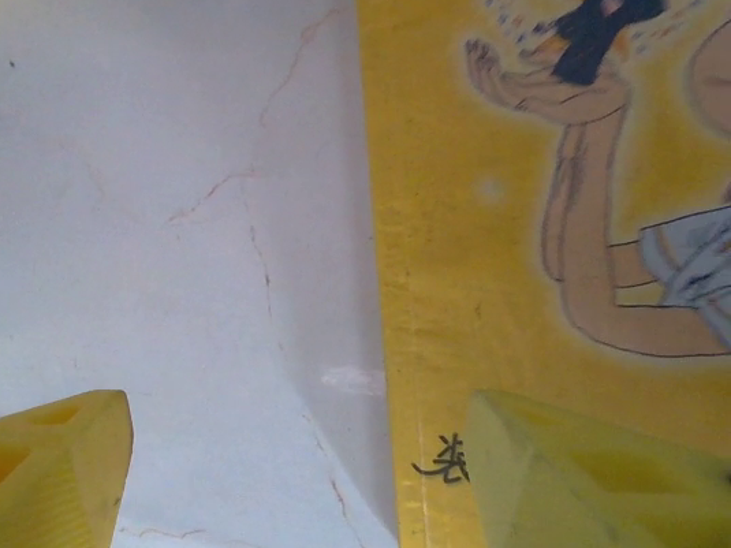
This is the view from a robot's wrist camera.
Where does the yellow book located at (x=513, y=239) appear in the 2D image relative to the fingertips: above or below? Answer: The yellow book located at (x=513, y=239) appears above the fingertips in the 2D image.
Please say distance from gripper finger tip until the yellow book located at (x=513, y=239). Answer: 6.0 centimetres, roughly.
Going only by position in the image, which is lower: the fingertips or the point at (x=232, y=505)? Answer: In the image, the point at (x=232, y=505) appears lower than the fingertips.
